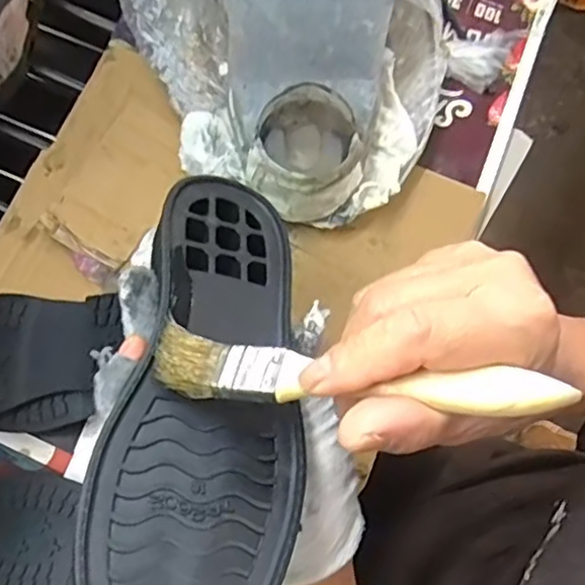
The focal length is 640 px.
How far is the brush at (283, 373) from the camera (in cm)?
22.4
